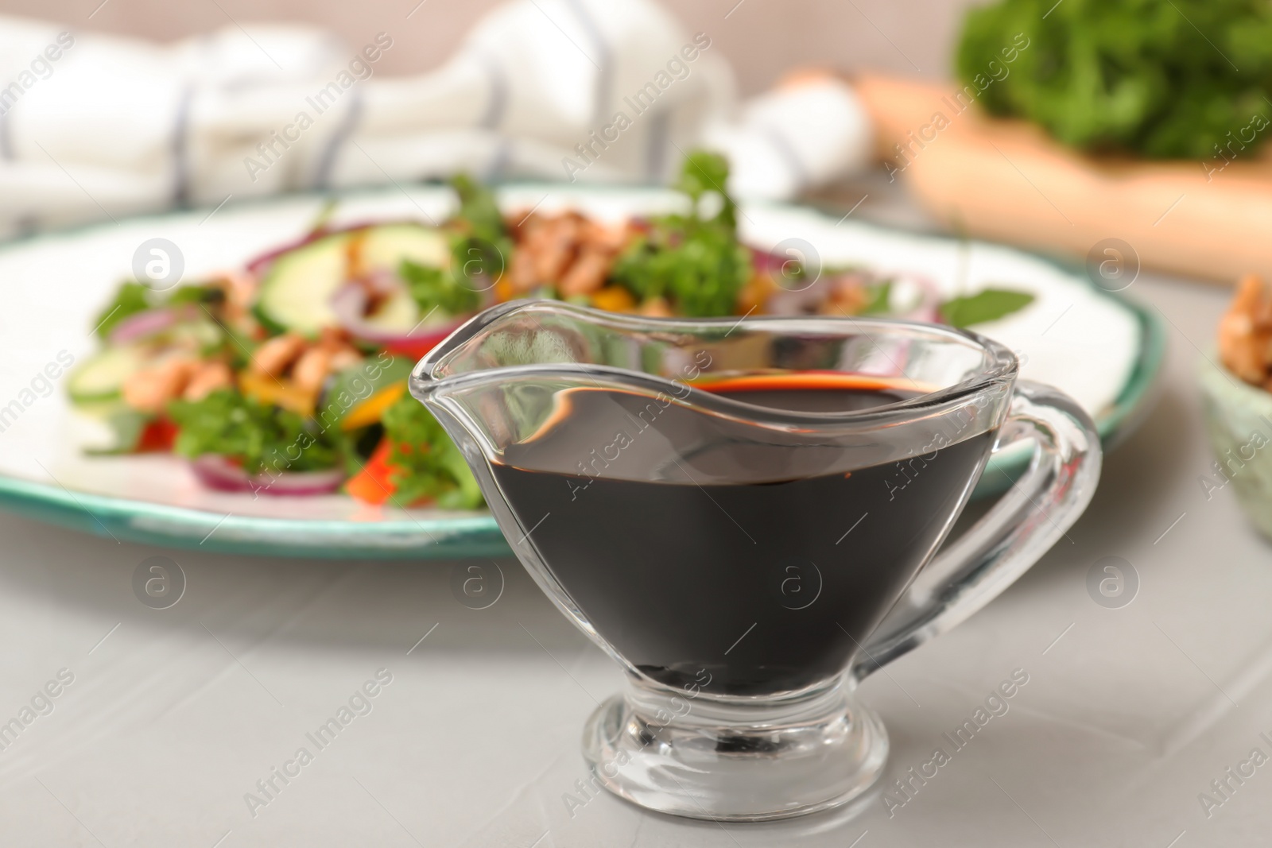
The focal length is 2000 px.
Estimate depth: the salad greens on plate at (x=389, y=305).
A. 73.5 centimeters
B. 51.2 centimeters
B.
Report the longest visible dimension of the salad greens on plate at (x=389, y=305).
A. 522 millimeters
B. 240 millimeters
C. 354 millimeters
B.
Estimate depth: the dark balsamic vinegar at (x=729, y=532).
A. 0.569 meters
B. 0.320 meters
B.
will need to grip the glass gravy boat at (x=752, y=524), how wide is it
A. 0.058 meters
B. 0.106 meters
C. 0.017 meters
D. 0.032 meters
B.
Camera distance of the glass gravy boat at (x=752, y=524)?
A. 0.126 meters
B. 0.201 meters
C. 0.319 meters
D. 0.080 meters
C.
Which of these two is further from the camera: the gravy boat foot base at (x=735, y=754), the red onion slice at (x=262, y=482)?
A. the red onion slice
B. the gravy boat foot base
A.
